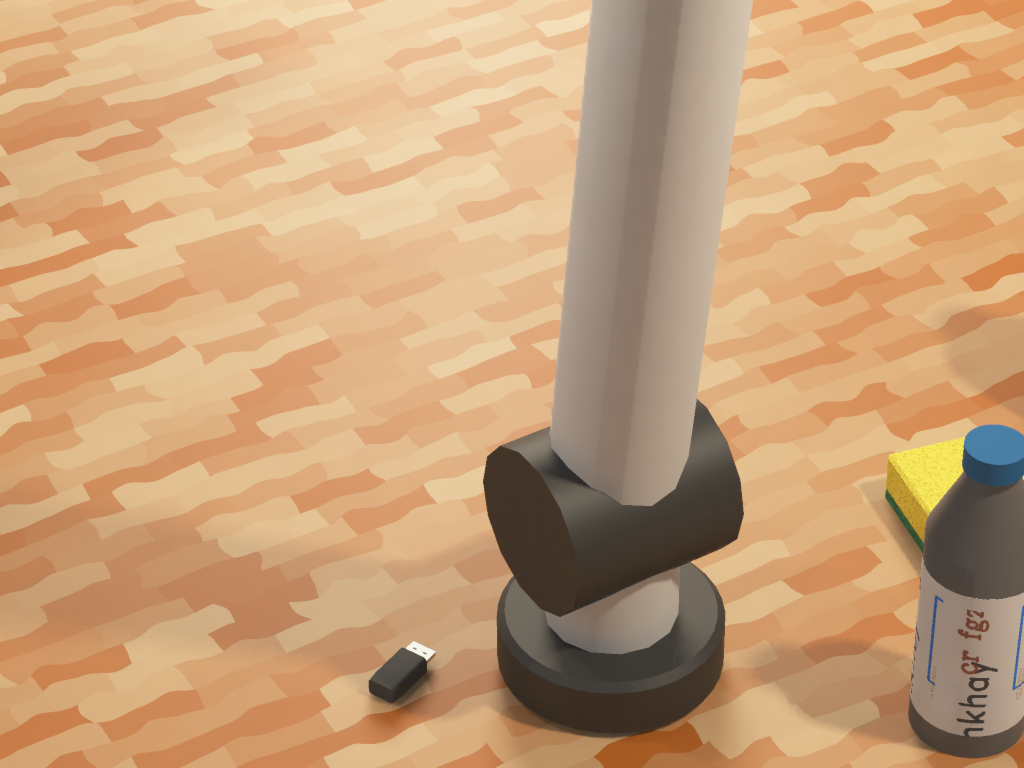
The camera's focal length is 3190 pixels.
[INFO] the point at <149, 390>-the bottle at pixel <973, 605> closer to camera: The bottle at pixel <973, 605>.
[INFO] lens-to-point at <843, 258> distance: 1.91 metres.
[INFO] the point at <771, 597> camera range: 1.67 metres.
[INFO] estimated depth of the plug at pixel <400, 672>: 1.61 metres.
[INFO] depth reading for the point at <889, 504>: 1.73 metres.
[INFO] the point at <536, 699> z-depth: 1.59 metres.
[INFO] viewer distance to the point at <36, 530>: 1.72 metres.
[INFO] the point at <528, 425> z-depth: 1.78 metres.
